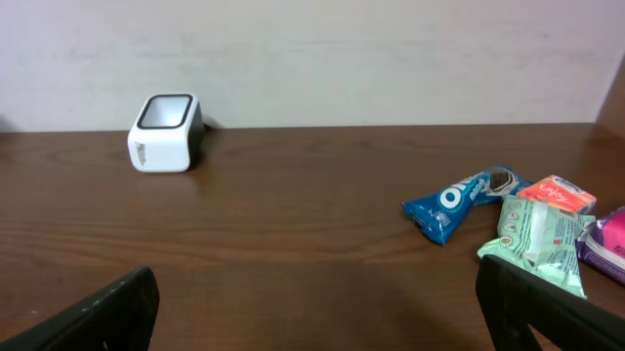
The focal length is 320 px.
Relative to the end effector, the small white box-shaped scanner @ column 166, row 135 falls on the left.
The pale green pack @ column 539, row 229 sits 30.4 centimetres from the gripper's fingertips.
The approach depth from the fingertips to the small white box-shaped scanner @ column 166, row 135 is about 36.2 centimetres.
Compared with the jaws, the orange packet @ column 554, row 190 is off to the right.
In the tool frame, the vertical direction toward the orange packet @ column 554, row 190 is down.
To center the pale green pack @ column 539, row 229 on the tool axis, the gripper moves 22.0 centimetres to the right and 10.3 centimetres down.
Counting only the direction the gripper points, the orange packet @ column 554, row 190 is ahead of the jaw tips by 25.8 centimetres.
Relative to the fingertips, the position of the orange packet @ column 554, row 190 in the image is higher.
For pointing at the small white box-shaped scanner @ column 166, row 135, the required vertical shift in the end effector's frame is down.
